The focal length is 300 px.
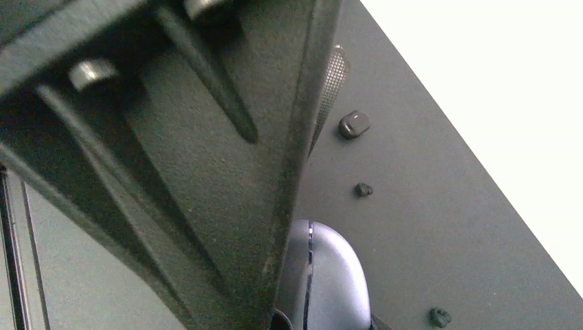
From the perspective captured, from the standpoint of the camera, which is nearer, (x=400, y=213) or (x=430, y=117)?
(x=400, y=213)

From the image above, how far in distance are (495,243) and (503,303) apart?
3.87 inches

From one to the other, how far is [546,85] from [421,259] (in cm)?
38.2

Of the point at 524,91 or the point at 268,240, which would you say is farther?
the point at 524,91

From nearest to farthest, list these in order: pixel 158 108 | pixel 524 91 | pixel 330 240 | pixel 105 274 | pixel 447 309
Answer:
1. pixel 158 108
2. pixel 330 240
3. pixel 105 274
4. pixel 447 309
5. pixel 524 91

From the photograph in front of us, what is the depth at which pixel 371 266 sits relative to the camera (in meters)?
0.388

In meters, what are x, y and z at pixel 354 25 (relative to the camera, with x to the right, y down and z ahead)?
(0.152, -0.324, 0.682)

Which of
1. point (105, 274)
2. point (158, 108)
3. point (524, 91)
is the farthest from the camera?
point (524, 91)

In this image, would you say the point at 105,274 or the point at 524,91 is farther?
the point at 524,91

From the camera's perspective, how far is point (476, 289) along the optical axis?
43.6 cm

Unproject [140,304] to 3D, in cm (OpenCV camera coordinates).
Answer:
(-13.7, 12.8, 27.3)

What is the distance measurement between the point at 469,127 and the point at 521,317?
0.359 meters

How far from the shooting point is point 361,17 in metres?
0.713

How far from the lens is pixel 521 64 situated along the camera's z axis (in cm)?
52.8

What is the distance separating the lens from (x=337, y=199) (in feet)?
1.379

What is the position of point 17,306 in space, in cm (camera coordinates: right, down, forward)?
(-22.1, 11.5, 24.1)

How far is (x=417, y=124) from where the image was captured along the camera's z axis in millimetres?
584

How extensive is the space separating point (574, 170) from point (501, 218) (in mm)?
137

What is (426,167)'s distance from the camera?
52.9 cm

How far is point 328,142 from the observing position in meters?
0.468

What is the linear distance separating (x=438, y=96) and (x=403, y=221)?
0.359 metres

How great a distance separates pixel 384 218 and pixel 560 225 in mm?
367

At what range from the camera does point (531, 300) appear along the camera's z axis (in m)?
0.468
